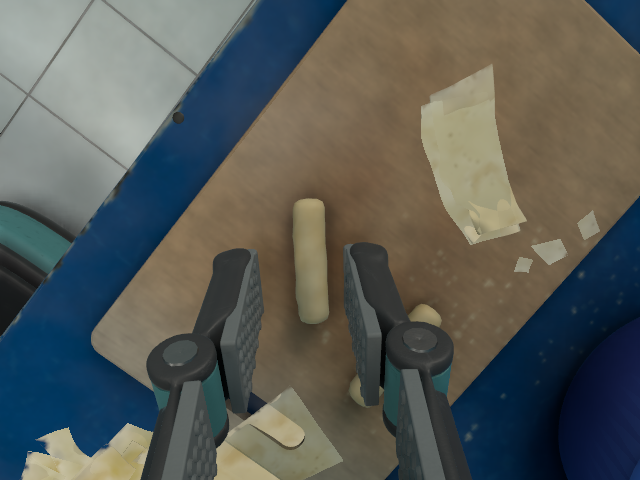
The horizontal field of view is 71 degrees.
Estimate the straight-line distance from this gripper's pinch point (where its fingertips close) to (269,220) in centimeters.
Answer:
6.2

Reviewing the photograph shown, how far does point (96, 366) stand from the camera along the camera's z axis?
0.669 ft

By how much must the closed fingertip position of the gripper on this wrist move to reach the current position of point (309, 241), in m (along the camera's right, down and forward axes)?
(0.001, -0.019, 0.043)

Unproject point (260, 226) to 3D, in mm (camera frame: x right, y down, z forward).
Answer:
(-25, -6, 188)

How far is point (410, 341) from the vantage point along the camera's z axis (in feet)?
0.327

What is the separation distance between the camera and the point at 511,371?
0.211 metres

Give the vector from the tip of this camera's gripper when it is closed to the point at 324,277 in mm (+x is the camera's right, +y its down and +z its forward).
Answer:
(7, -4, 48)

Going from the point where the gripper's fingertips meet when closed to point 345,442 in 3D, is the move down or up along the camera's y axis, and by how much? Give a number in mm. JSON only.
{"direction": "down", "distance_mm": 73}

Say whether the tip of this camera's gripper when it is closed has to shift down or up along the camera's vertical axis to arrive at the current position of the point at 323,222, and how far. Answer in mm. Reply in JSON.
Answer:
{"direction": "up", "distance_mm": 26}

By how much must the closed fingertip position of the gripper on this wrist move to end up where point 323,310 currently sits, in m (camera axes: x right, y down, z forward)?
(0.007, 0.009, 0.049)

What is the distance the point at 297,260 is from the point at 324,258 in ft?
0.036

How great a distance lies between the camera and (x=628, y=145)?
0.188 metres

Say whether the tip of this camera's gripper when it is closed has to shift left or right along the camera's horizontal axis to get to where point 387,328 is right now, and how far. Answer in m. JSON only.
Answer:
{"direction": "right", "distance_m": 0.022}

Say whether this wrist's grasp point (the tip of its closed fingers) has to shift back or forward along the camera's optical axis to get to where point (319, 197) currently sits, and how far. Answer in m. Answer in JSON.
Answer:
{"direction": "forward", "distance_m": 0.052}

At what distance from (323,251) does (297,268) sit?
1.3cm

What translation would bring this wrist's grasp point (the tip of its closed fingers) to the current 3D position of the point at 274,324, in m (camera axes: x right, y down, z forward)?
(-0.015, 0.017, 0.060)

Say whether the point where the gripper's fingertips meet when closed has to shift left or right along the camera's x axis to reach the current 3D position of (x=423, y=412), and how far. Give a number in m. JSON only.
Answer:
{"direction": "right", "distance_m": 0.025}

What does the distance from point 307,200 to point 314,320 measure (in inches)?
1.92

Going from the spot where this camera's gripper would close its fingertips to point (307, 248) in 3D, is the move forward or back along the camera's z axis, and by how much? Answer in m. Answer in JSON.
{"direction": "forward", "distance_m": 0.044}

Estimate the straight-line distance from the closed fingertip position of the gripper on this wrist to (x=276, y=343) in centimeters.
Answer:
6.8
